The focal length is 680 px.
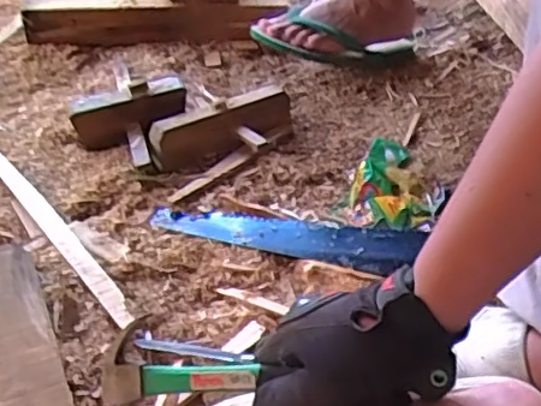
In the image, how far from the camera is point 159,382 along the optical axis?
0.519 meters

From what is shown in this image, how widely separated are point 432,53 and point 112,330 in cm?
68.3

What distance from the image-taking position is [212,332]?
2.224ft

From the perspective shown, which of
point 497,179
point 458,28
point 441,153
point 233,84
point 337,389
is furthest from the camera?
point 458,28

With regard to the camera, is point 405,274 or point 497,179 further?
point 405,274

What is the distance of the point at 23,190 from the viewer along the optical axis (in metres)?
0.800

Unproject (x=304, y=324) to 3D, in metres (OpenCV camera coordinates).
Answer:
(0.024, 0.085, 0.474)

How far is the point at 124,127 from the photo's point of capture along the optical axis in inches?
34.12

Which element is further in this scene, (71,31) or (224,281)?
(71,31)

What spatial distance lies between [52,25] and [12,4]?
160 mm

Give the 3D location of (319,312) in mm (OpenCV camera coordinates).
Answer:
(34, 77, 473)

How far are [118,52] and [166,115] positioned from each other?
26.3 cm

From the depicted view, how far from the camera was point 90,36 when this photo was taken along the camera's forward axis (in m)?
1.054

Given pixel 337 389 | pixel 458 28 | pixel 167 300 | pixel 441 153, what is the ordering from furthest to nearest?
pixel 458 28 > pixel 441 153 > pixel 167 300 > pixel 337 389

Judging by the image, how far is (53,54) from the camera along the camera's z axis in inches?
40.62

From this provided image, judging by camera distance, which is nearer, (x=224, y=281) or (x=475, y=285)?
(x=475, y=285)

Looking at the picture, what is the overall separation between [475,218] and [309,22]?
24.96 inches

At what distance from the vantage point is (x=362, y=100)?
97.3cm

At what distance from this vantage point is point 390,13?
996 millimetres

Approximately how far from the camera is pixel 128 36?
1.063m

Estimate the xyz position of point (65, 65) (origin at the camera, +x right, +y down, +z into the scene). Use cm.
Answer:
(-30.6, -20.6, 102.1)

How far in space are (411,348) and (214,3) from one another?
2.492ft

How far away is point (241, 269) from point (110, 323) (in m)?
0.146
